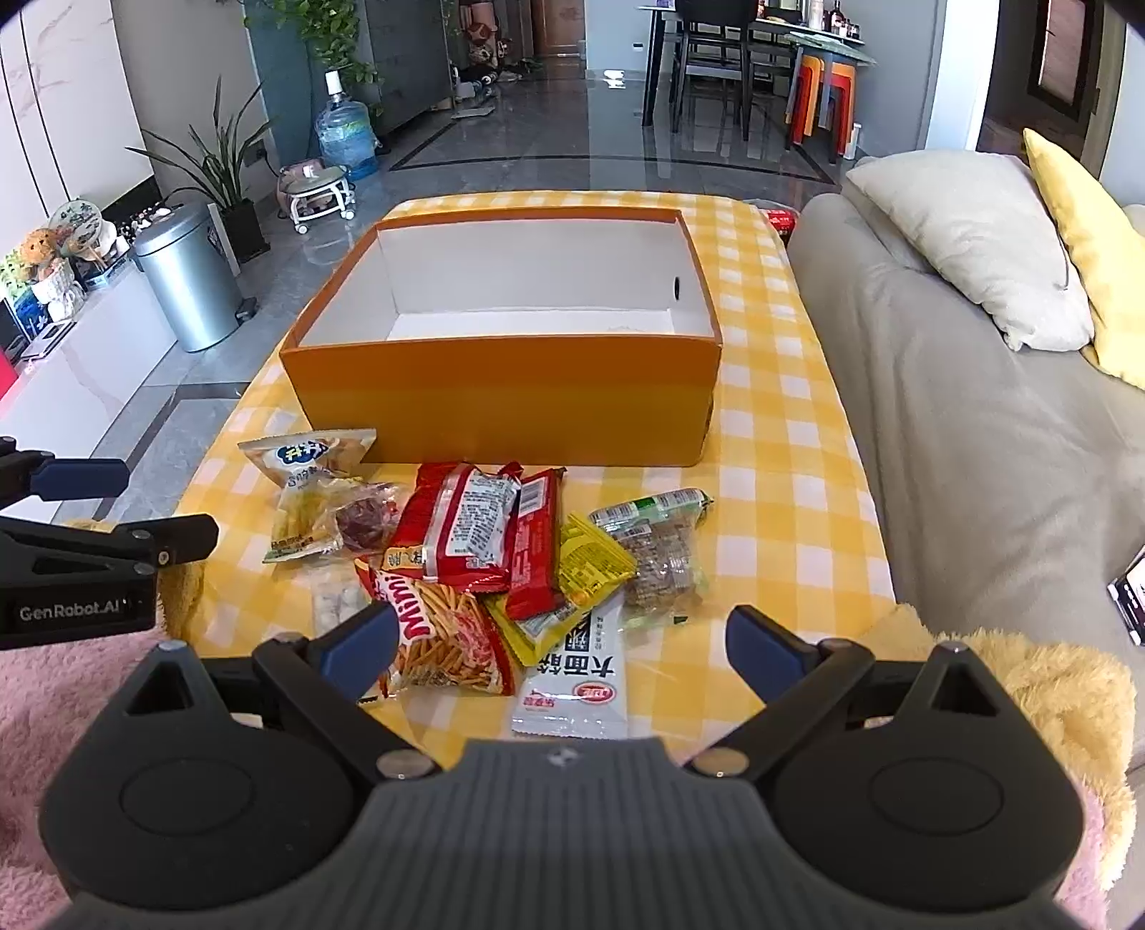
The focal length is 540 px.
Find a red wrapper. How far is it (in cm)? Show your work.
Position in the image: (532, 543)
Edge pixels: (512, 545), (559, 545)
Span in the image = 559 - 512 = 47 px
Actual span: about 2.8 cm
Distance from the camera = focal length * actual span / span in the image = 540 * 2.8 / 47 = 32.2 cm
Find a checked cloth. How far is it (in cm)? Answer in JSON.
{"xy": [787, 458], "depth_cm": 39.0}
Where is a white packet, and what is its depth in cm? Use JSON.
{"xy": [572, 687], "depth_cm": 28.2}
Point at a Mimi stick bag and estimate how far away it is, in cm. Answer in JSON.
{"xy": [444, 637], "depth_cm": 26.3}
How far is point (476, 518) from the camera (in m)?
0.330
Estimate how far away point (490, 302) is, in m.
0.523
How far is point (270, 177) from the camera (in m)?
1.899
